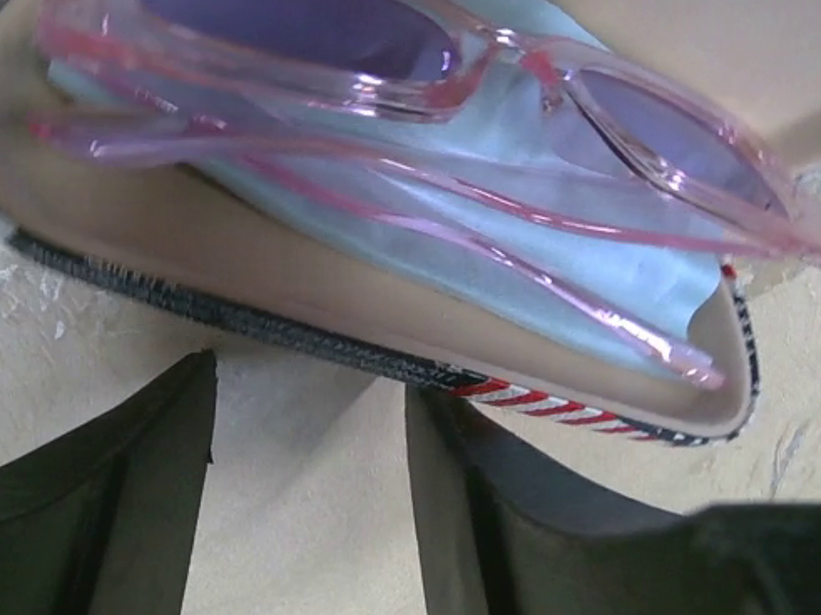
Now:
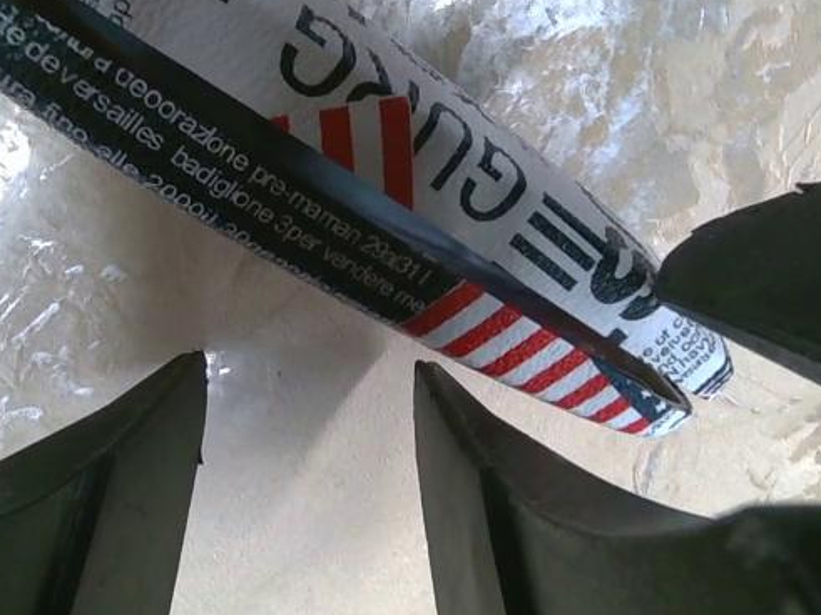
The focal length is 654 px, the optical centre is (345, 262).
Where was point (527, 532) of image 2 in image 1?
on the gripper
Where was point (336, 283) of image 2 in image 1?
moved
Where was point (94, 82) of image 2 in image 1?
moved
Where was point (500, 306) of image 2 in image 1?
moved
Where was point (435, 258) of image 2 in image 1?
moved
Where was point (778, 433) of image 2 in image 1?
out of view
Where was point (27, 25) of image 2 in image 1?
moved
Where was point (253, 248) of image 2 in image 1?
moved
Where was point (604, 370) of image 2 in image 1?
moved
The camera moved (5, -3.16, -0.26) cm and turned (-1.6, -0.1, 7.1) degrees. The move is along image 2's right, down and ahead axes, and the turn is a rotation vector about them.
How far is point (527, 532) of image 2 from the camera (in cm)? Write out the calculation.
Match in image 1: it moves with the camera, so can't triangulate
Depth by eye ≈ 6.1 cm
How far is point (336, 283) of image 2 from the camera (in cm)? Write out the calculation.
Match in image 1: it moved, so can't triangulate
Depth by eye ≈ 9.4 cm
